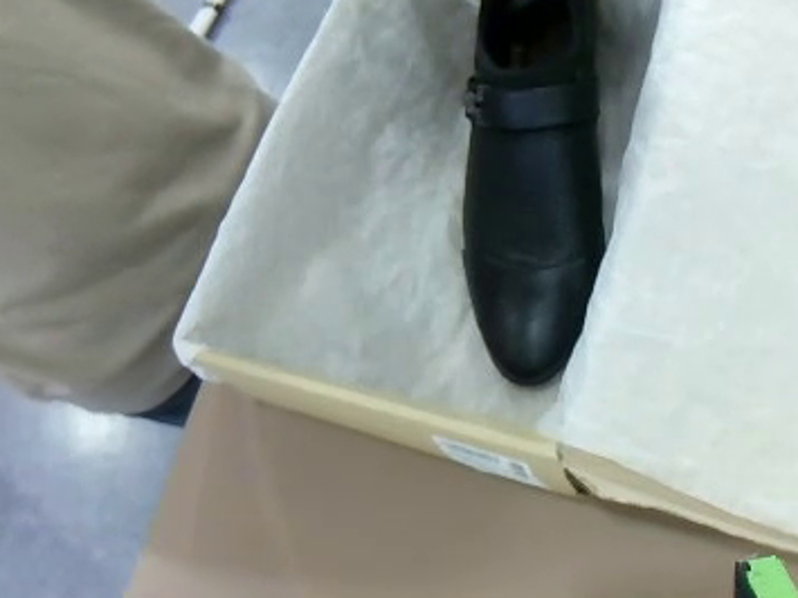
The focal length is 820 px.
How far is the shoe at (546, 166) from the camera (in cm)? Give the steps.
Actual size ≈ 7.6 cm
Opposite edges: (468, 166), (599, 166)
Apparent size = 599 - 468 = 131 px
Distance from the camera = focal length · actual size / apparent size = 820 · 7.6 / 131 = 47.6 cm
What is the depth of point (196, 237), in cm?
68.2
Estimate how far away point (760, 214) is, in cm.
38.5
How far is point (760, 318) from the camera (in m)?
0.38
